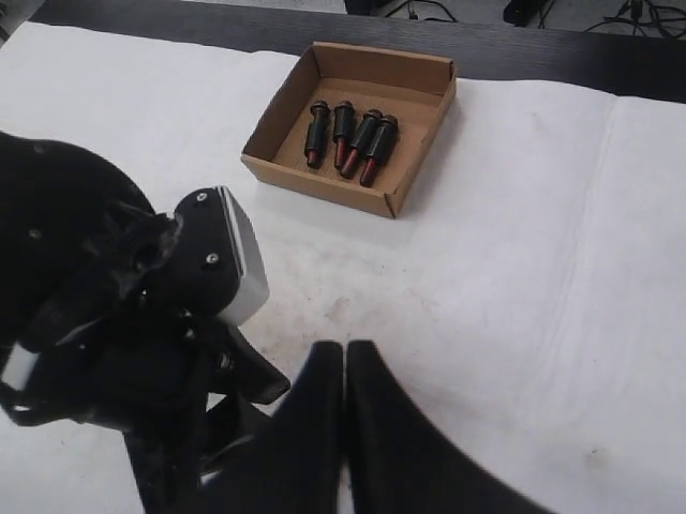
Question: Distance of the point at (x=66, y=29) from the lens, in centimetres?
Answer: 75.1

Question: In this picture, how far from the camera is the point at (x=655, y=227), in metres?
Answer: 0.397

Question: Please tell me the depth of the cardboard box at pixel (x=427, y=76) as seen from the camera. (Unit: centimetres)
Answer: 50.0

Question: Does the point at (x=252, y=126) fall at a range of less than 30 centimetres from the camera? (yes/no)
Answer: no

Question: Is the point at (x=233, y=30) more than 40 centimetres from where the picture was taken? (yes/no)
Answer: yes

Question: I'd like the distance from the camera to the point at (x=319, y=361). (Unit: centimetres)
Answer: 10.4

